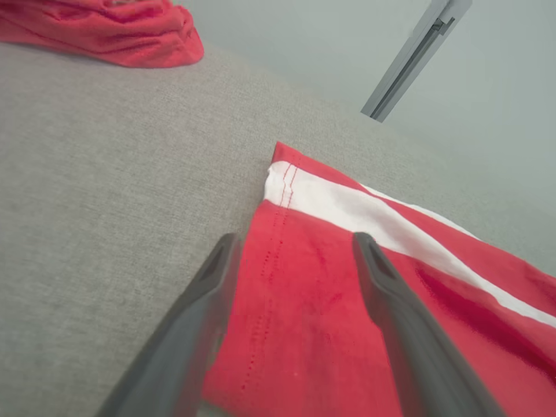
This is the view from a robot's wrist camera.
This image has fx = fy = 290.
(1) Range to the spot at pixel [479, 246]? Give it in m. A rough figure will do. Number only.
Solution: 0.21
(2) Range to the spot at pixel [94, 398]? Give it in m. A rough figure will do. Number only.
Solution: 0.10
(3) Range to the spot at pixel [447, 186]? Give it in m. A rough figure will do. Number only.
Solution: 0.31
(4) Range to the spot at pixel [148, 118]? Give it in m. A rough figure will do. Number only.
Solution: 0.19
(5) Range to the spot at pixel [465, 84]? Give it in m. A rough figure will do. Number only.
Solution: 0.61
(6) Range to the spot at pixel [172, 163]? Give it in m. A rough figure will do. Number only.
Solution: 0.17
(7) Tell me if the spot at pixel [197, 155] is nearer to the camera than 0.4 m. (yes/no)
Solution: Yes.
